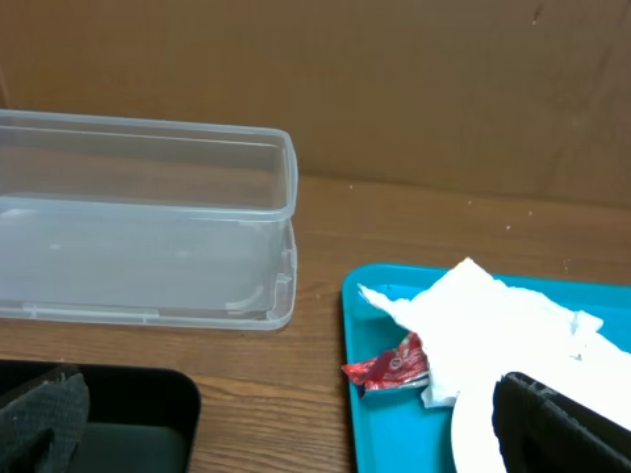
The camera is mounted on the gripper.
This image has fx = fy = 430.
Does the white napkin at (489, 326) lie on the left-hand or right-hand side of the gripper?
right
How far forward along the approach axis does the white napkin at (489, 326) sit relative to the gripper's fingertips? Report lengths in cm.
19.8 centimeters
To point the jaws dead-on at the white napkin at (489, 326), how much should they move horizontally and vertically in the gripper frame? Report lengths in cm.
right: 15.3 centimeters and down: 13.7 centimeters
